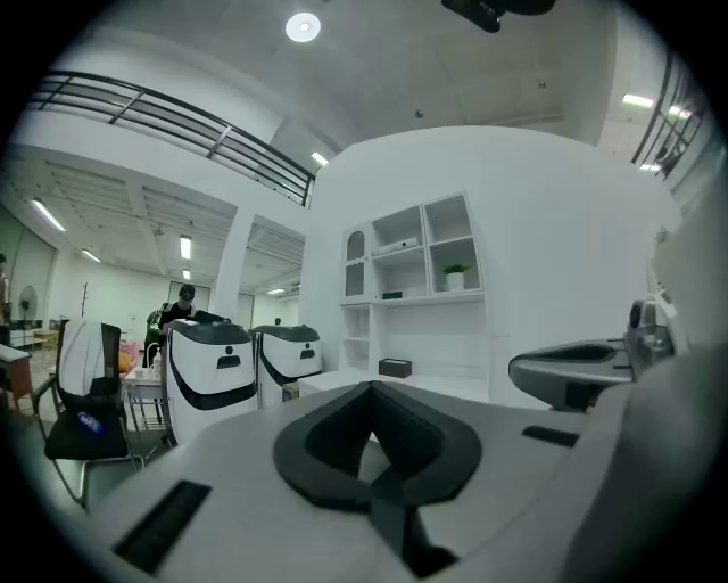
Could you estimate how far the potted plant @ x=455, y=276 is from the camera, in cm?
~84.6 cm.
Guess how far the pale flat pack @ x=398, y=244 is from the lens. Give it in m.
~1.080 m.
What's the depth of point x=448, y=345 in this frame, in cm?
~101.5 cm.
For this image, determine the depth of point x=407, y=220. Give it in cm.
~117.4 cm.
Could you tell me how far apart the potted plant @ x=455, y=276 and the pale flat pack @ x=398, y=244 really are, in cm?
~41.9 cm.
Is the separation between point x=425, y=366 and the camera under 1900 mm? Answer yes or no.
Yes.
